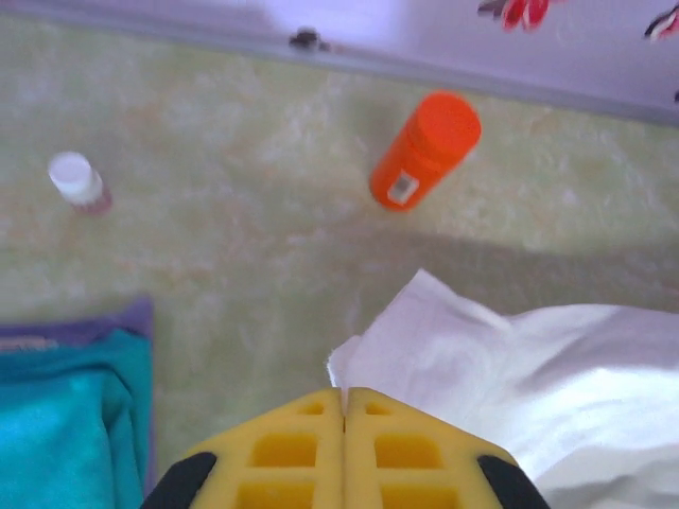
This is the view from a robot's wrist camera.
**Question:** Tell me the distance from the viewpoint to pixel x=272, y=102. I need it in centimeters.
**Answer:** Maybe 39.1 cm.

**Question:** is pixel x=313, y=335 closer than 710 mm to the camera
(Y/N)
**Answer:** Y

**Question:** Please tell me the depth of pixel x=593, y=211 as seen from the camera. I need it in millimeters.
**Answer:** 448 mm.

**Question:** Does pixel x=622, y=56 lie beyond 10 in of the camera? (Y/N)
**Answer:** Y

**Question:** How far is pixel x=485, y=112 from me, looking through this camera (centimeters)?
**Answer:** Looks like 45.2 cm.

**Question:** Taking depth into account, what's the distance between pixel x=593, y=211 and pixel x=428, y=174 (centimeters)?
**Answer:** Straight line: 24.5 cm.

